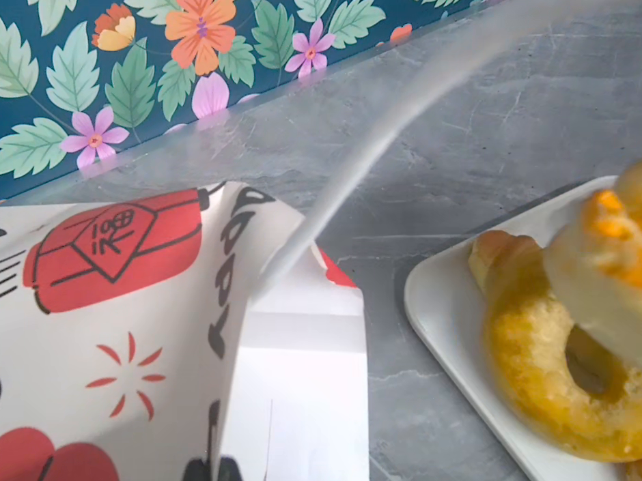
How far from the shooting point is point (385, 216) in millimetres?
368

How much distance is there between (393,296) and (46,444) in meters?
0.25

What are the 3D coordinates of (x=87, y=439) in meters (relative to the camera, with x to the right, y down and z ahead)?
(-0.060, 0.048, 0.109)

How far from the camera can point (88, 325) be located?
0.13m

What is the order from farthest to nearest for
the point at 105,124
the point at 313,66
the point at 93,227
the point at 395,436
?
the point at 313,66 → the point at 105,124 → the point at 395,436 → the point at 93,227

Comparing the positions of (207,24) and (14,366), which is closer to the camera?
(14,366)

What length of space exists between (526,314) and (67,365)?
229 millimetres

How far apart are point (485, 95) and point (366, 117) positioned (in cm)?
11.7

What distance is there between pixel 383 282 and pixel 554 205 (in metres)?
0.14

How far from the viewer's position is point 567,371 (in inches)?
10.50

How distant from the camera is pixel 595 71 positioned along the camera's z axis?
0.51 m

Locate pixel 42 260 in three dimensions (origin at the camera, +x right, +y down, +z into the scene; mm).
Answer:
(-103, 7, 151)

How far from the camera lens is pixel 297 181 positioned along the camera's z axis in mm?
384

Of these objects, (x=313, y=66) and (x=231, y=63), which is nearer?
(x=231, y=63)

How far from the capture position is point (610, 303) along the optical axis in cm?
16.8

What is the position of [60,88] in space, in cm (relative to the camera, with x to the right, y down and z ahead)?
(-22.0, -12.1, 34.4)

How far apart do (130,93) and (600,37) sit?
486 mm

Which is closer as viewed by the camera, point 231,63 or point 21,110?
point 21,110

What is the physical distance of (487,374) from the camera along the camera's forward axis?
295mm

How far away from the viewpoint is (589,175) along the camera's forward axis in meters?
0.41

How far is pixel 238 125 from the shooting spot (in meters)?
0.42

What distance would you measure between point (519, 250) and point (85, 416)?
0.27 meters

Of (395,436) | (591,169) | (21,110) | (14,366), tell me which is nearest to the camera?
(14,366)
